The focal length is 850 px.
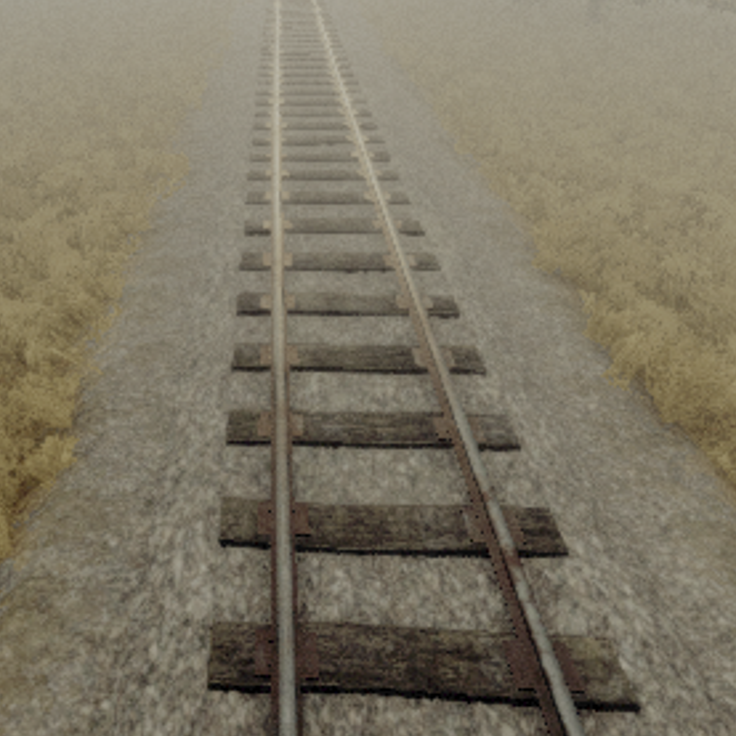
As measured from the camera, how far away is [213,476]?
23.8 feet

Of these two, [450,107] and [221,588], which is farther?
[450,107]

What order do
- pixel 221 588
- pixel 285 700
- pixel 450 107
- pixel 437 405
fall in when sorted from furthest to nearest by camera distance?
pixel 450 107, pixel 437 405, pixel 221 588, pixel 285 700

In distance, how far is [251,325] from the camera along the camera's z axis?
376 inches

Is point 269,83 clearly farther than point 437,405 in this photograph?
Yes

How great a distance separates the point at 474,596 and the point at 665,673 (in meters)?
1.15

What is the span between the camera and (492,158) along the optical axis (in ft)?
53.3

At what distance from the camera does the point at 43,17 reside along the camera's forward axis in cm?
3250

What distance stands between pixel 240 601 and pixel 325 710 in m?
0.95

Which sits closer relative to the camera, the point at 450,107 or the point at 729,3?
the point at 450,107

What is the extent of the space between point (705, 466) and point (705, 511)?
30.5 inches

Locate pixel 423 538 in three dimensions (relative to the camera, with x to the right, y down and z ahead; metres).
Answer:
(0.33, 1.18, 6.82)

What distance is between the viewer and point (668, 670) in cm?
618

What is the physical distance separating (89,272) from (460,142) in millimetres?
7988

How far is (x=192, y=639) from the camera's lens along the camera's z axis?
19.3 feet

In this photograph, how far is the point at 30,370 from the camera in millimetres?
9381

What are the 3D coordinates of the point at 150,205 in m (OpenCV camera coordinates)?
(-3.54, -2.62, 13.30)

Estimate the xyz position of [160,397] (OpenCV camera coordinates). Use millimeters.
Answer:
(-2083, 281, 8472)

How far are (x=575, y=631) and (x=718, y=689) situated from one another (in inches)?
32.8

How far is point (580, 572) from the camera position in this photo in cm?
678

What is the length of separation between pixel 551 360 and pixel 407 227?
11.2 ft

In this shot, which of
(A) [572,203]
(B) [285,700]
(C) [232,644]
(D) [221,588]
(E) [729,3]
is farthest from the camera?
(E) [729,3]

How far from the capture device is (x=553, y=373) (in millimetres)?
9408
